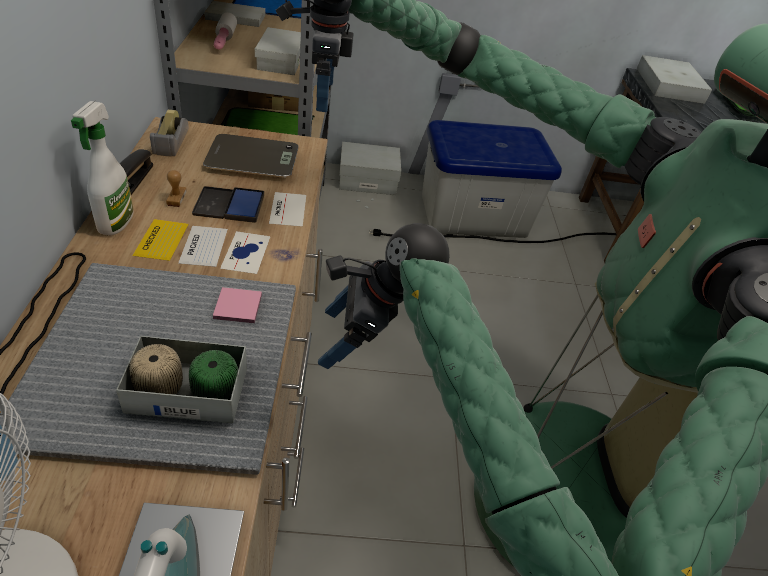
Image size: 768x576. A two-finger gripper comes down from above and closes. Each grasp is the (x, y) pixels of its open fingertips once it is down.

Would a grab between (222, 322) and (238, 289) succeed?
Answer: Yes

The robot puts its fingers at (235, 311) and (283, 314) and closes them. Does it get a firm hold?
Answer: No

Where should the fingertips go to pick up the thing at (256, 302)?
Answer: [[214, 303], [262, 309]]

